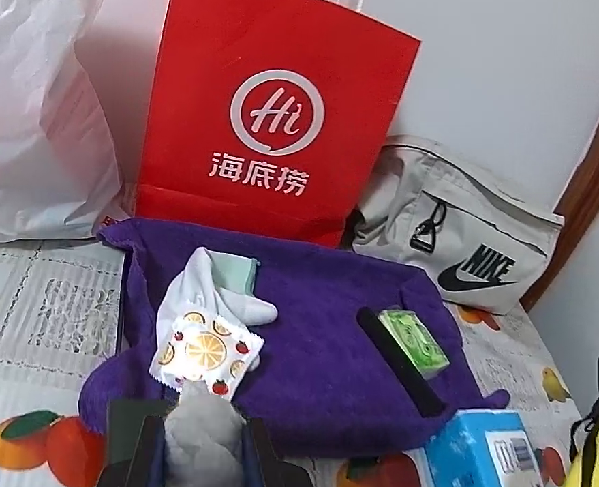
Find the distance between the white sock at 189,296 and the camera. Answer: 12.7 inches
What depth would a depth sensor at the camera report for the grey-white tissue at 202,458? Answer: 3.9 inches
What's the distance from my viewpoint to pixel 215,237? Answer: 15.6 inches
Distance from camera: which is greater, the purple towel at 317,395 or the green packet at 413,339? Answer: The green packet
I need the actual distance from the grey Nike pouch at 453,237 to the red paper bag at 270,116, not the on-screen one. Answer: 10.3 inches
How far away from the viewer does the fruit-print packet at 205,353 sit? Answer: 10.9 inches
Please report the distance between the lens and the grey Nike pouch at 453,237. Answer: 19.2 inches
Let me check the distance from pixel 548,315 to the fruit-print packet at 205,353. Answer: 28.7 inches
